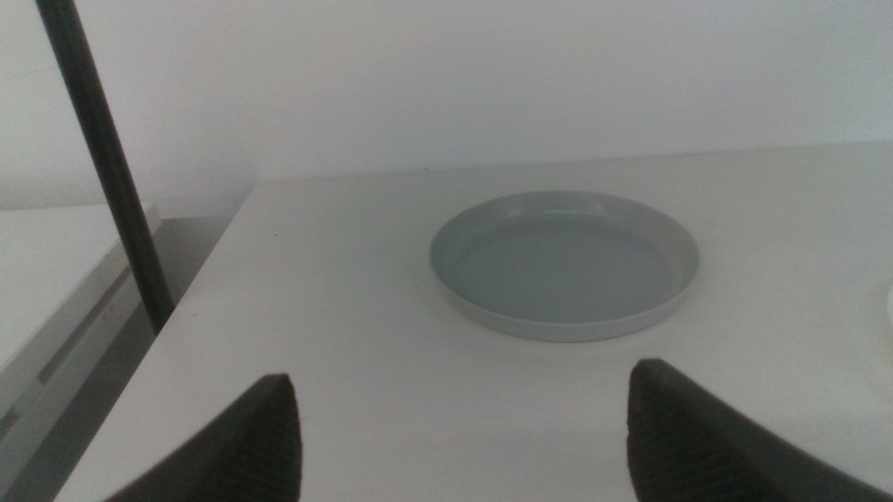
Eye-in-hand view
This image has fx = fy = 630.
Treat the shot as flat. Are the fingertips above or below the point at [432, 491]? above
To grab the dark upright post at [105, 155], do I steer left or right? left
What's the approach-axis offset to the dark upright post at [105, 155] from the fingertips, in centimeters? 29.1 cm
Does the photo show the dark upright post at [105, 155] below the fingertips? no
